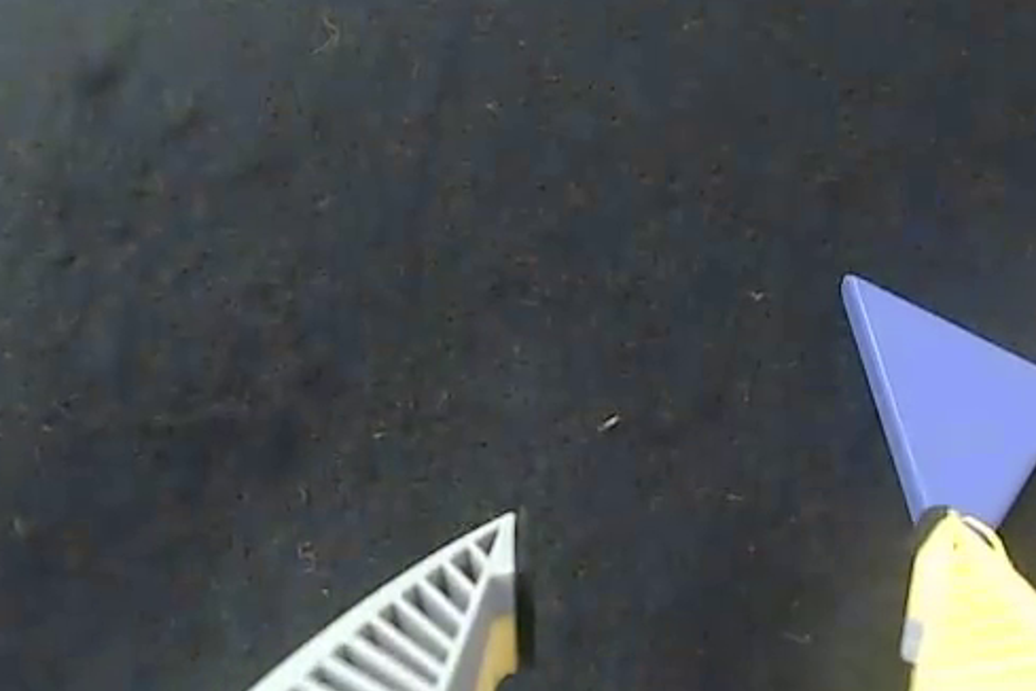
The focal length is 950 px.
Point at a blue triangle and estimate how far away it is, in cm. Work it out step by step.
Location: (958, 410)
Endpoints: (896, 467), (965, 329)
Span in pixels = sqrt((965 - 896)^2 + (467 - 329)^2) = 154 px
Real span: about 3.0 cm
Distance = focal length * real span / span in pixels = 950 * 3.0 / 154 = 18.5 cm
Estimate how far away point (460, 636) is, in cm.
10.7
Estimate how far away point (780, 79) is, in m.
0.228
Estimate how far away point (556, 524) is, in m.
0.180
